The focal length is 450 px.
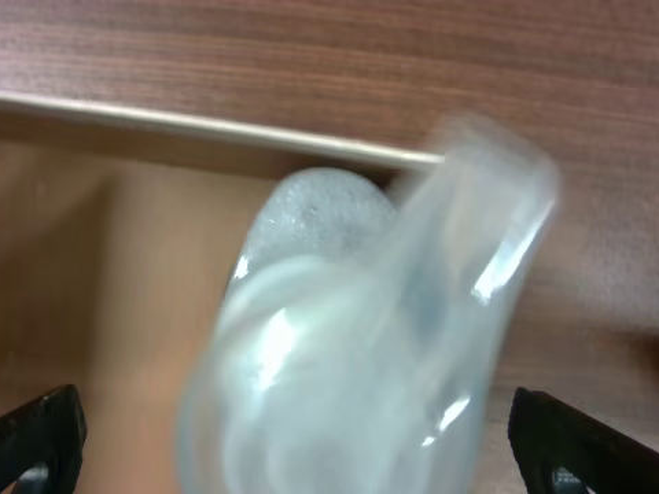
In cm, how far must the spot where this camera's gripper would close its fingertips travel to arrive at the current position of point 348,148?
14.5

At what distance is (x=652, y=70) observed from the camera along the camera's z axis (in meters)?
0.220

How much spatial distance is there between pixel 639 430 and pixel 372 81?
218mm

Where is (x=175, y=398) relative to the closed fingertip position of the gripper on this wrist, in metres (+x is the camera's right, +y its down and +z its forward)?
(-0.071, 0.040, 0.120)

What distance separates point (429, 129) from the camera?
0.707ft

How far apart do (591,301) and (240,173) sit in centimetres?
18.2

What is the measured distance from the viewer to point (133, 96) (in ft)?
0.677

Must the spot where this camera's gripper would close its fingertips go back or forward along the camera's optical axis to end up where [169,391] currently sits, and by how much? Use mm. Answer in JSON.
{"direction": "forward", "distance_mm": 120}

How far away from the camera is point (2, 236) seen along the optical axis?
0.206 meters

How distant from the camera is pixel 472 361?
218 millimetres

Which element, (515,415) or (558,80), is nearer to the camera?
(515,415)

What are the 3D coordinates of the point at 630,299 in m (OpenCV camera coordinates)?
(0.149, 0.026, 0.225)

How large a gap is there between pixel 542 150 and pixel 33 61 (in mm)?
247

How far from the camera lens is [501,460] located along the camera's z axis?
0.226 meters

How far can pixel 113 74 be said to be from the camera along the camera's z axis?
20.5 cm

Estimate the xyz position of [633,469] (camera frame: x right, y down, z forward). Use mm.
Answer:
(43, 32, 65)

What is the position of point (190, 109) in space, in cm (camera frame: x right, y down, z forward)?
(-6.6, -6.6, 20.8)

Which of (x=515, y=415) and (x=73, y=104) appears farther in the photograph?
(x=73, y=104)

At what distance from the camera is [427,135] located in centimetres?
21.6

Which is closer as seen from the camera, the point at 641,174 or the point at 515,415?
the point at 515,415

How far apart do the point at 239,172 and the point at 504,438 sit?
185mm

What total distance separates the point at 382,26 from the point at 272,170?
8.6 cm

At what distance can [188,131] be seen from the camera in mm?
204

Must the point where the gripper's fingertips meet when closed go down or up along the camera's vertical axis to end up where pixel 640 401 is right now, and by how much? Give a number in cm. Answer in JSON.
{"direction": "down", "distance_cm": 4.3}

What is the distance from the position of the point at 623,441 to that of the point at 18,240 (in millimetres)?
240
